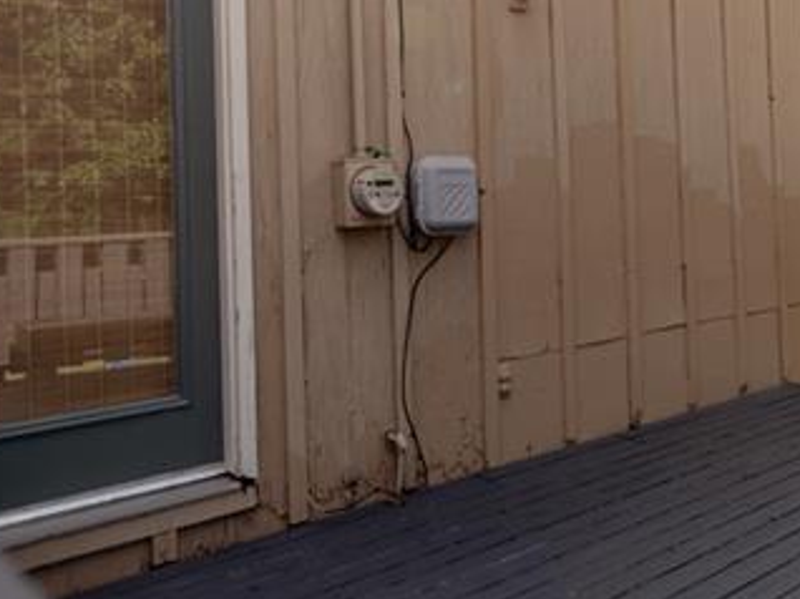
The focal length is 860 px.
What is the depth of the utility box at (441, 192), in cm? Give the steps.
Edges: (445, 155), (445, 238)
Physical size: about 30.1 cm
Apparent size = 238 - 155 = 83 px
Depth = focal length * physical size / apparent size = 860 * 30.1 / 83 = 311.9 cm
